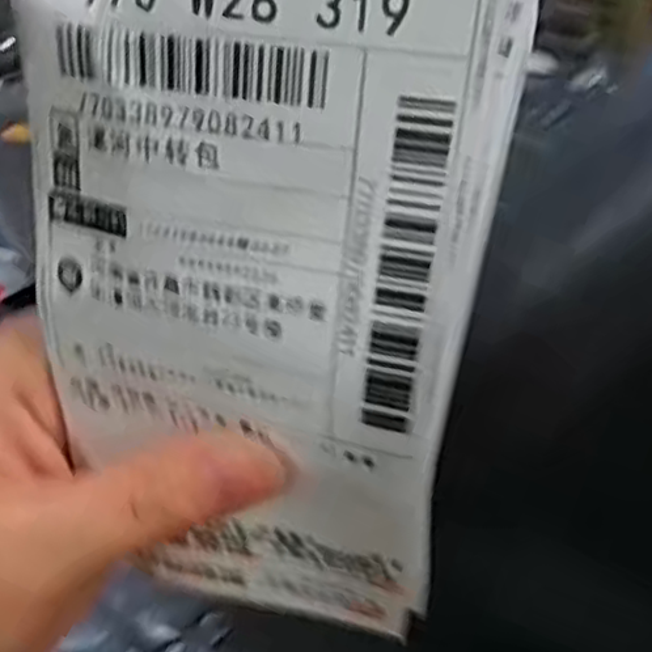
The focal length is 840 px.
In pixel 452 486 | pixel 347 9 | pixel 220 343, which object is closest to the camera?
pixel 347 9

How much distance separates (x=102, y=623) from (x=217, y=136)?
0.703 m

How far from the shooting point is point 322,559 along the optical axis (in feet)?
0.563

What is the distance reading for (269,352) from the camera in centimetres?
14.2

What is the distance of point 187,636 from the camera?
2.019 feet

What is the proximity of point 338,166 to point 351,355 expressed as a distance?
0.030 meters

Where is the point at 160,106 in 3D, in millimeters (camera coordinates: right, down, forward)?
(-25, -33, 133)

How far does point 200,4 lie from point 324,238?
0.038 meters

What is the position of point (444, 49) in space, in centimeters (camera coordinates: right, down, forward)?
(1.6, -3.8, 12.2)

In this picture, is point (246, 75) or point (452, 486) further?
point (452, 486)

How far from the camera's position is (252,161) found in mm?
134

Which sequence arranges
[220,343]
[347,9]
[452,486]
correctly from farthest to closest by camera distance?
[452,486] > [220,343] > [347,9]

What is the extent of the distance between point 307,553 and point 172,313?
61 millimetres

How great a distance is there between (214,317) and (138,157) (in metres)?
0.028

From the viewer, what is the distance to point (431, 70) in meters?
0.123

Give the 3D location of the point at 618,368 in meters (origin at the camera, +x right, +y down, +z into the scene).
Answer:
(0.067, 0.010, 0.195)

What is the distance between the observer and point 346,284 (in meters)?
0.135

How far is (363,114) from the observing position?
0.417 ft

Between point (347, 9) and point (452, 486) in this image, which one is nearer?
point (347, 9)

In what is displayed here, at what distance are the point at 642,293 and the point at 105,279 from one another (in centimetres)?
11.5

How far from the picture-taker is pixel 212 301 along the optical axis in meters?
0.142

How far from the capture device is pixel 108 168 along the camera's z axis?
0.140m
